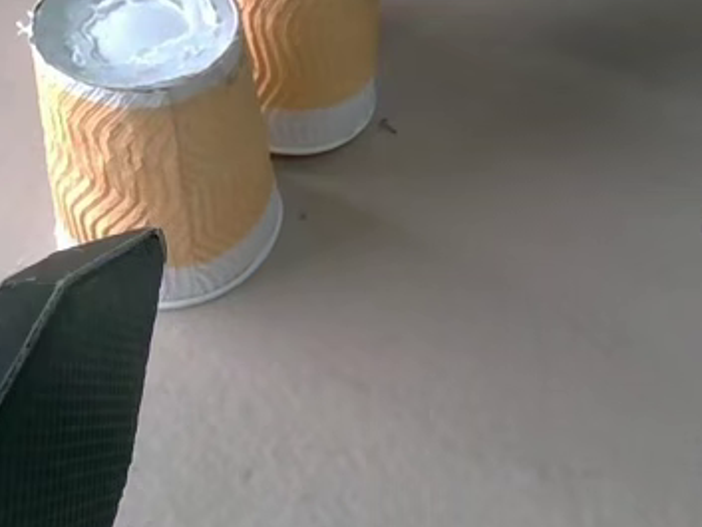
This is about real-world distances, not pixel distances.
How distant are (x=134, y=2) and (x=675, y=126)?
210mm

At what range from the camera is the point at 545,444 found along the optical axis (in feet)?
0.746

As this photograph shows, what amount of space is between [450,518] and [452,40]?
0.633 ft

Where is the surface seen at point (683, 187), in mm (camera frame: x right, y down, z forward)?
(122, -28, 284)

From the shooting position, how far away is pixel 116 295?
0.085 m

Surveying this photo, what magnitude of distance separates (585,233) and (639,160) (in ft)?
0.146

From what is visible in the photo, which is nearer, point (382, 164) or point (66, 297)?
point (66, 297)

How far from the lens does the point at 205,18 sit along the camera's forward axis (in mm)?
200

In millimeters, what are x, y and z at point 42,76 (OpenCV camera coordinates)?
(-78, -48, 197)

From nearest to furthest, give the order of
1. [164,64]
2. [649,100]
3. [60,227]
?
[164,64] < [60,227] < [649,100]

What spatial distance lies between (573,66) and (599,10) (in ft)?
0.136

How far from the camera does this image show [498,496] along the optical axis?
0.219 m

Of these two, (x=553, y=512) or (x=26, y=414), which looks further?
(x=553, y=512)

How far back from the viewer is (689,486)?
0.731ft

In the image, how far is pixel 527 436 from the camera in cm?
22.8

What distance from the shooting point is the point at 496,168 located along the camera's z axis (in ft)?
0.932

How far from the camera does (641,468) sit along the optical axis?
225 millimetres

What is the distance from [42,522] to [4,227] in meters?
0.207

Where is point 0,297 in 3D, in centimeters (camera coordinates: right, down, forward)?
(-3.2, 0.3, 7.3)

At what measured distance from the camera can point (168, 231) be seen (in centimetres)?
22.5

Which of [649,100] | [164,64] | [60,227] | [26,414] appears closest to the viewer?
[26,414]

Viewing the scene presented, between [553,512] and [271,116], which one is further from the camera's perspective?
[271,116]

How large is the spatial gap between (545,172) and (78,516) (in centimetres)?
23.7
